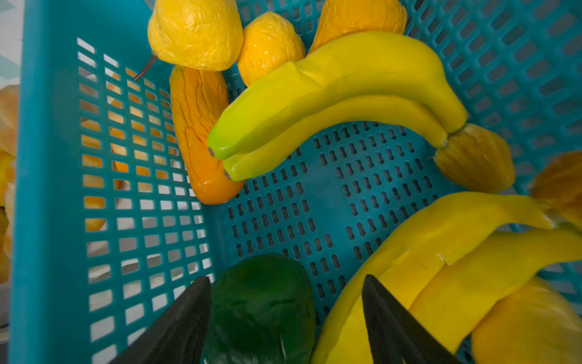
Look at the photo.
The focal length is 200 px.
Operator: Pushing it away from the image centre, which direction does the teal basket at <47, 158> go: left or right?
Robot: Left.
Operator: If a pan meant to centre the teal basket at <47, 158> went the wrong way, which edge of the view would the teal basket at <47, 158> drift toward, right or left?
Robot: Left.
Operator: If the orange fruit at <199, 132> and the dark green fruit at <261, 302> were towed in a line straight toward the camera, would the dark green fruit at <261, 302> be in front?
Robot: Yes.
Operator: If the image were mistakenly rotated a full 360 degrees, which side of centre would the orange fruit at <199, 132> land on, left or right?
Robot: Left.
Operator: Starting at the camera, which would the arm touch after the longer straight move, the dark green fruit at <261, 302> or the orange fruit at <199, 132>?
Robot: The orange fruit.
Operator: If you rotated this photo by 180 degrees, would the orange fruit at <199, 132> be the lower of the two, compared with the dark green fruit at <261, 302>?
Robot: Yes.
